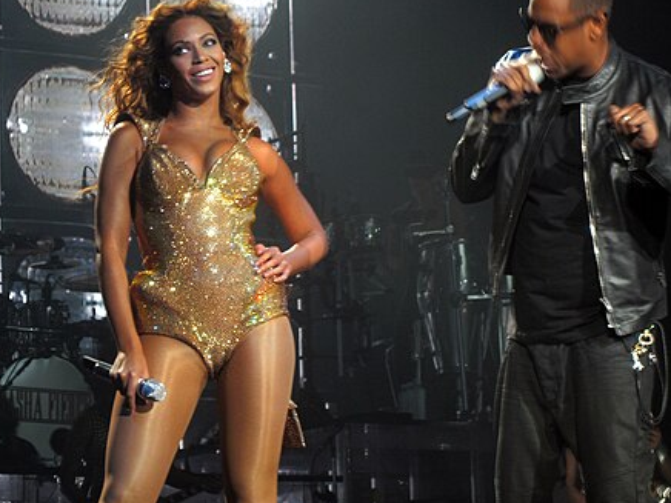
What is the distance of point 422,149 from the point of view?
10233 mm

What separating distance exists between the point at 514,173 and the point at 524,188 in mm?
48

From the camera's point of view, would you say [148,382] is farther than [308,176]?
No

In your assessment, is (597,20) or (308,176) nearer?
(597,20)

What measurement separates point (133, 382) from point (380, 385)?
21.8 feet

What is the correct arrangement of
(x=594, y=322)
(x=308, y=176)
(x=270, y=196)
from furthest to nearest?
1. (x=308, y=176)
2. (x=270, y=196)
3. (x=594, y=322)

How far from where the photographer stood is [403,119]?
34.5 ft

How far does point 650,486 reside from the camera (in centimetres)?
310

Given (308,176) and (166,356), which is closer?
(166,356)

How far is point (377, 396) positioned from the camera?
990 centimetres

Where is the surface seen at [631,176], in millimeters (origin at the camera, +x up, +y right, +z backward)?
(162, 636, -3118)

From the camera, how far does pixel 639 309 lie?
3124mm

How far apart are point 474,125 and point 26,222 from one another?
7185 mm

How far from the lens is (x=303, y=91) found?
36.2ft

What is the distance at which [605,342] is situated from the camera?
312 centimetres

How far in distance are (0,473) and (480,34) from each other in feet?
14.9

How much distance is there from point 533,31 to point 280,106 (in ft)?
25.5

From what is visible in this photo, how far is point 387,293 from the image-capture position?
32.1 ft

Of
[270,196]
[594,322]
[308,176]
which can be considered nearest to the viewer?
[594,322]

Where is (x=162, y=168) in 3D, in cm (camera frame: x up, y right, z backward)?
(20, -42, -353)

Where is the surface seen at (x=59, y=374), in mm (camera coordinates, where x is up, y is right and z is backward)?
(-721, -1617, -8503)

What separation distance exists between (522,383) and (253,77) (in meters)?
7.87

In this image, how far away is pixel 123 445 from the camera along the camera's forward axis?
10.9 feet
